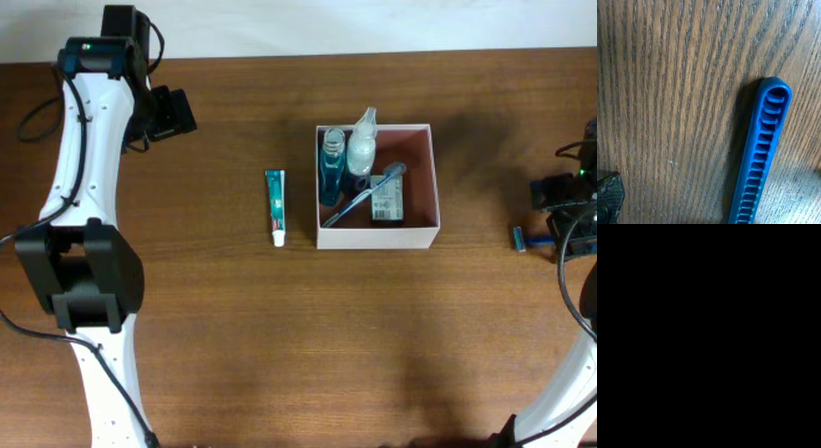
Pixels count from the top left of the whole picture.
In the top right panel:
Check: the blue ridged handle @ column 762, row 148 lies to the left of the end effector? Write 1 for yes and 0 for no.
0
